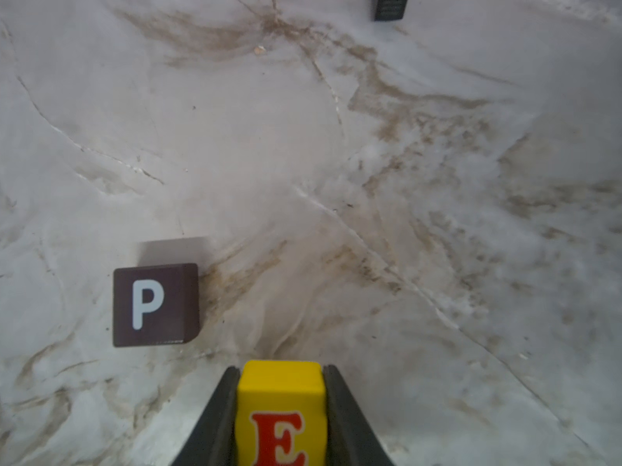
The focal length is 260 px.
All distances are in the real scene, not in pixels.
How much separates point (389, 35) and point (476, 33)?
39mm

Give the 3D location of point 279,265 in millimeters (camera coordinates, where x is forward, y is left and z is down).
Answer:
(115, 15, 13)

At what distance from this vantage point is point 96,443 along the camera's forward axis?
10.4cm

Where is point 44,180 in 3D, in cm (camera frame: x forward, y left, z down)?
(11.6, 13.3, -2.5)

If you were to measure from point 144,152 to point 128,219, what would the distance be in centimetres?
3.1

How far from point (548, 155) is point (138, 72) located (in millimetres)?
194

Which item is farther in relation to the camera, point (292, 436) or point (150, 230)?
point (150, 230)

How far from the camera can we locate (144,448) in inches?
4.13

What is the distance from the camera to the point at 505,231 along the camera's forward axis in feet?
0.395

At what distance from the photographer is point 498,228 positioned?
120mm

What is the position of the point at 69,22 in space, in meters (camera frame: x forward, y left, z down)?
(0.125, 0.129, -0.105)

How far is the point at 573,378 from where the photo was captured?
115 millimetres

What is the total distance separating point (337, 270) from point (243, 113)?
8.2cm

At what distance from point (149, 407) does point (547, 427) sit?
0.161 m

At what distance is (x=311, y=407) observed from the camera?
0.081m

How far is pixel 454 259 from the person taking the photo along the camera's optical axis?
118 millimetres

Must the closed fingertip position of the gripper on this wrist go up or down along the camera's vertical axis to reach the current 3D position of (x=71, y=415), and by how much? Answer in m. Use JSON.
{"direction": "down", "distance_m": 0.026}

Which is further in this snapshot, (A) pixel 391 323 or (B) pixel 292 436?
(A) pixel 391 323

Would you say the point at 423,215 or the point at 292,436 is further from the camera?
the point at 423,215

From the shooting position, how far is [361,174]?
0.398 ft

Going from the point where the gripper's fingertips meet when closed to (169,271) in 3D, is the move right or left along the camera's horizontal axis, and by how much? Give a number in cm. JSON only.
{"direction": "left", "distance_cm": 4.6}

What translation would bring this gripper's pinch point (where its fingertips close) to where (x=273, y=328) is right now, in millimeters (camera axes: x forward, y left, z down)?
(17, 6, -12)

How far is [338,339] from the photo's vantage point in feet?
0.370

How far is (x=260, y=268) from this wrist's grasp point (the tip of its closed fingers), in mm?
42

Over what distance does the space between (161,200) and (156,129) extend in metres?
0.034
